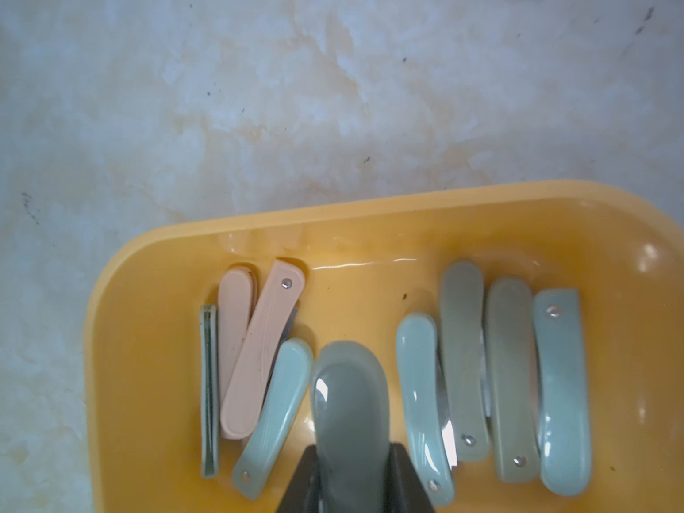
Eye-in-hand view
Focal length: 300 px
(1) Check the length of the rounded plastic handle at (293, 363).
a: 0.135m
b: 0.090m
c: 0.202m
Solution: b
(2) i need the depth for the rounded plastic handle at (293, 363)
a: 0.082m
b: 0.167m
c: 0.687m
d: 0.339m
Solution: b
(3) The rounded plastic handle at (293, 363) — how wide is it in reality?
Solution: 0.019m
